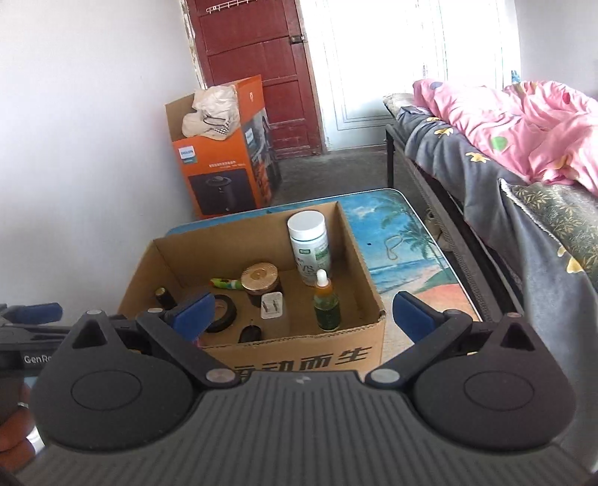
Where along the depth axis is the surface at (385, 256), counting from the camera? Answer in a sentence.
I'd estimate 0.467 m.

What distance separates the surface at (436, 197) from the camera? Tell me briefly.
Approximately 0.801 m.

Seen from the camera, which is farther off, the surface at (286, 74) or the surface at (402, 320)? Answer in a sentence.
The surface at (286, 74), it's more distant.

If I drew a straight line from the surface at (385, 256) to the surface at (239, 68), how long would it be? Answer in a sentence.
I get 1.948 m.

depth of the surface at (488, 144)
Answer in a sentence.
Its depth is about 0.616 m.

I need to know which is nearer the camera, the surface at (98, 177) or the surface at (239, 68). Tell me briefly.
The surface at (98, 177), it seems.

Using depth, how far is the surface at (98, 177) from the surface at (286, 74)? Tell me briefly.
Roughly 1.489 m in a straight line.

